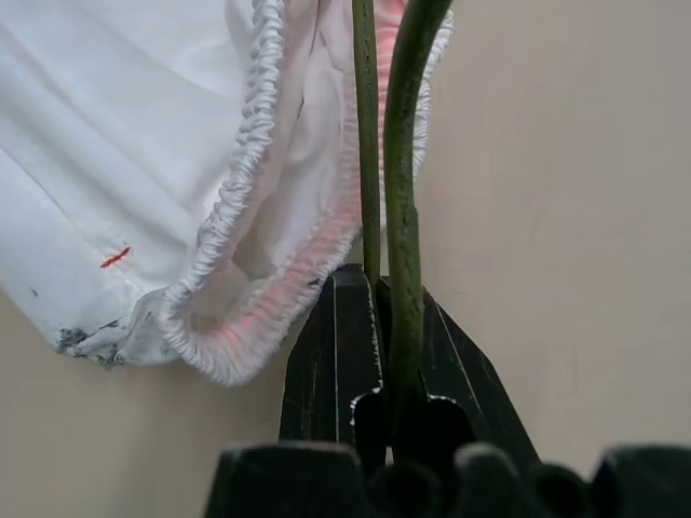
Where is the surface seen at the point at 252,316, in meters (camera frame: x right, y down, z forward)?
(-0.020, 0.014, 0.099)

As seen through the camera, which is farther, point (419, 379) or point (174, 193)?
point (174, 193)

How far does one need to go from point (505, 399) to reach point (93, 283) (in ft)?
0.34

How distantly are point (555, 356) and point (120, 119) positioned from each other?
15.5 centimetres

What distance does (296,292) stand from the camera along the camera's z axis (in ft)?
0.32

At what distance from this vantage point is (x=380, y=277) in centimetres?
8.3

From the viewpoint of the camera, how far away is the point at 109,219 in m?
0.12

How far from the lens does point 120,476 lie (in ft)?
0.36

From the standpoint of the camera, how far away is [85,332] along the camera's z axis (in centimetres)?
11.4

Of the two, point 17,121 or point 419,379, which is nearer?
point 419,379

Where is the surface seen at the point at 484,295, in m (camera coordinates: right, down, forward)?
(0.046, 0.012, 0.136)

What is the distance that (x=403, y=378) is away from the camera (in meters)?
0.06

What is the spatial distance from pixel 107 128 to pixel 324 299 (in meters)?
0.09

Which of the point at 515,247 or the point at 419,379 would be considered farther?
the point at 515,247

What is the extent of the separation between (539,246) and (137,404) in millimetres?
129

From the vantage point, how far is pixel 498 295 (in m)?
0.14

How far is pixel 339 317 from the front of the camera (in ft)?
0.23
